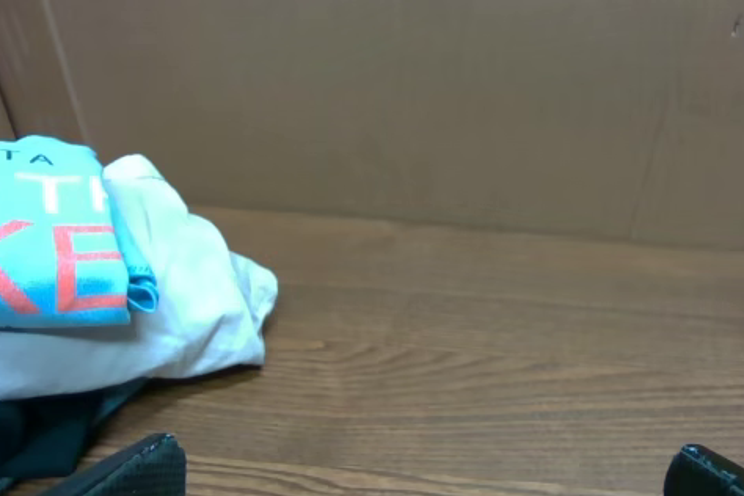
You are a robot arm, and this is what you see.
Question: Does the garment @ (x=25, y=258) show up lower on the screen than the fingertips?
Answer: No.

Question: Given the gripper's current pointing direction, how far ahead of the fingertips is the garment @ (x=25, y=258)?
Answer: 15.1 centimetres.

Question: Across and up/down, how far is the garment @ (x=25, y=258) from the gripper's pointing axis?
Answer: Left by 19.3 centimetres and down by 2.3 centimetres.

